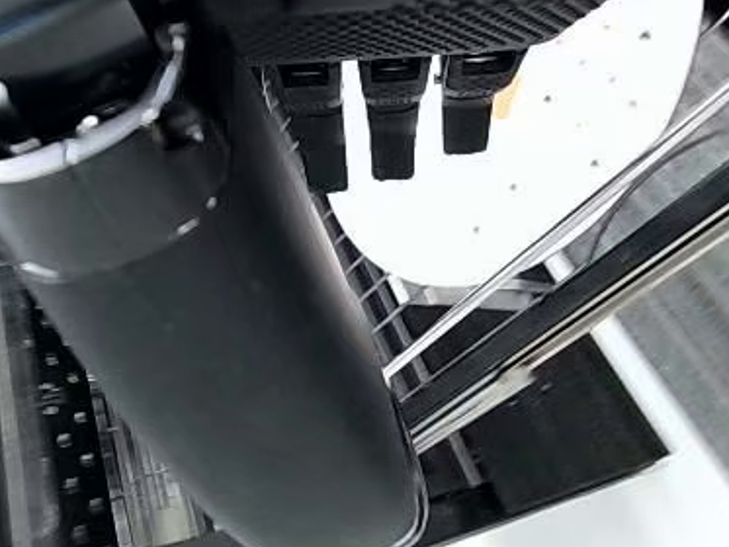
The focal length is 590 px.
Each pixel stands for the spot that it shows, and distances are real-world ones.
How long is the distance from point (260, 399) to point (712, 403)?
653 mm

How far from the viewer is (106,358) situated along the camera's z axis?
0.061 m

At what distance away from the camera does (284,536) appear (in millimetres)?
88

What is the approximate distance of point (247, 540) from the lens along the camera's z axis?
89 mm

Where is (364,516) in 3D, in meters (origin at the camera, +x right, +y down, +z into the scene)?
(0.000, 0.038, 0.092)

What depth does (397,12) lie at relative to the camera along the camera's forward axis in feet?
0.198

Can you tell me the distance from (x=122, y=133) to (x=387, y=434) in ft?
0.197

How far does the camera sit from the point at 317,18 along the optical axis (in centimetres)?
6.0

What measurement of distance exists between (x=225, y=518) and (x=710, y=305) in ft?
2.124

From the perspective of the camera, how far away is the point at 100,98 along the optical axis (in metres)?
0.050

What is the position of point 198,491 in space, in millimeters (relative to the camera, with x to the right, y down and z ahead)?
(-23, 30, 80)

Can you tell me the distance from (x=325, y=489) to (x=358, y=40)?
6.0cm

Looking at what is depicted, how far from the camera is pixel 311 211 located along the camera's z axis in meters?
0.072

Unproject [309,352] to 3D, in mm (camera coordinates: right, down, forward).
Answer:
(-7, 10, 72)

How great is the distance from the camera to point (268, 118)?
0.218ft

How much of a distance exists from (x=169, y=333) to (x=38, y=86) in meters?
0.026

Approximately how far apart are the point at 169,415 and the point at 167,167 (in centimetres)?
3.1

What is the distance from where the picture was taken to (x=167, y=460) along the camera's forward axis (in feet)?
0.248
